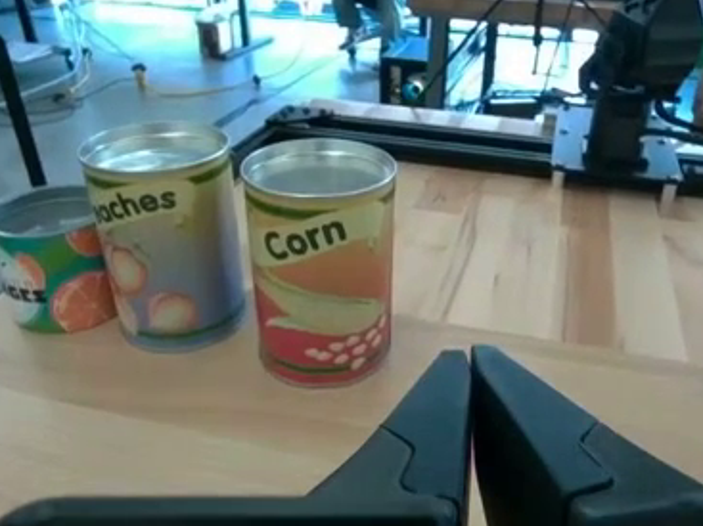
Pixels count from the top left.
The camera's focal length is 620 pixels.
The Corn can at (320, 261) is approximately 6.1cm in width.
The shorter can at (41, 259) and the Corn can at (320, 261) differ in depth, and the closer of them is the Corn can.
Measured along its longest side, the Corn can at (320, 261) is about 11.7cm.
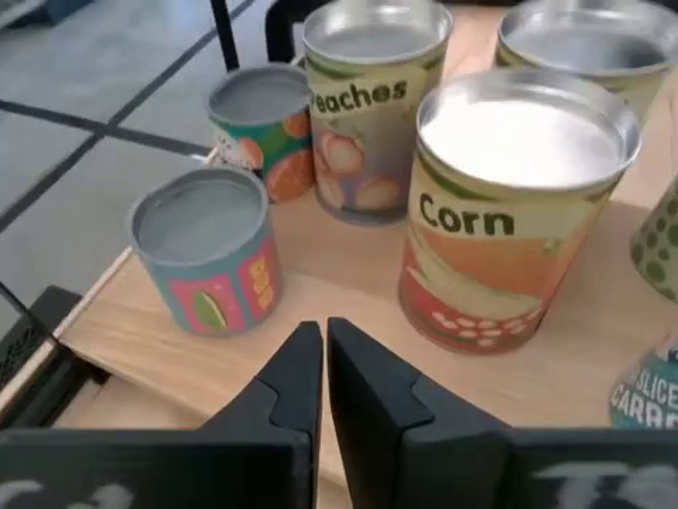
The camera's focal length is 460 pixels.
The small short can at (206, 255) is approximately 5.6cm in width.
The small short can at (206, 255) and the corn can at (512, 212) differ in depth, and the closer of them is the corn can.
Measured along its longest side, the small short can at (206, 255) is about 8.2cm.
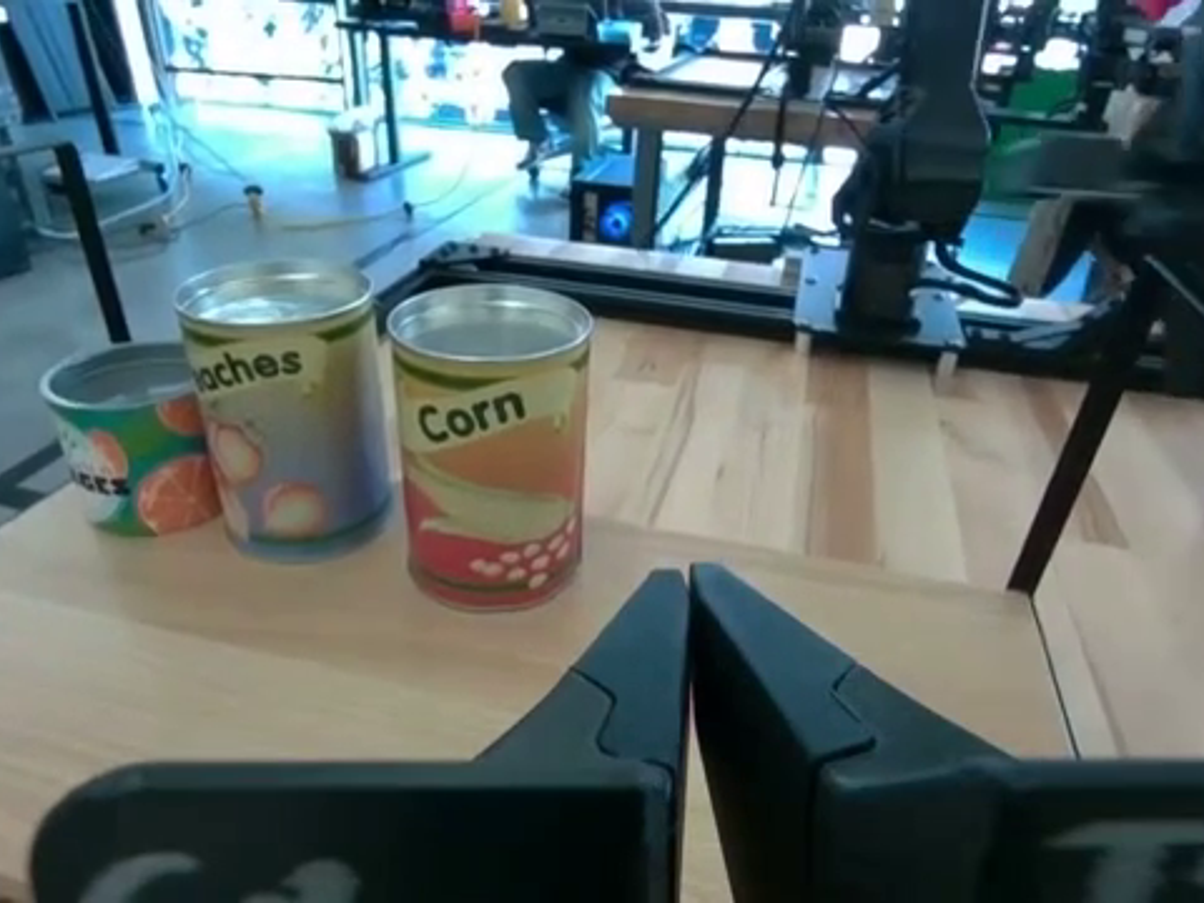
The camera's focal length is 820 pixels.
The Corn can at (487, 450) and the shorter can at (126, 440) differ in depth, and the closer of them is the Corn can.
